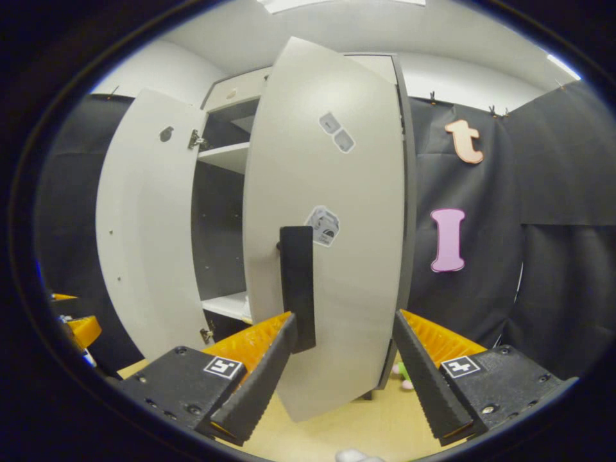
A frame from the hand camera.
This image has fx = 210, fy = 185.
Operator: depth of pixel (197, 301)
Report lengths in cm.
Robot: 45.6 centimeters
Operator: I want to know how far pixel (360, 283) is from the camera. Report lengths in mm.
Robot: 302 millimeters
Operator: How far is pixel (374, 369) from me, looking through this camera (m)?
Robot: 0.324 meters
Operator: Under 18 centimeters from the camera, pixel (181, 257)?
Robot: no
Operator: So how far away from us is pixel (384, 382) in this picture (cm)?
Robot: 34.3 centimeters
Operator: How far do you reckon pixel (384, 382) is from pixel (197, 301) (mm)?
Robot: 532 millimeters
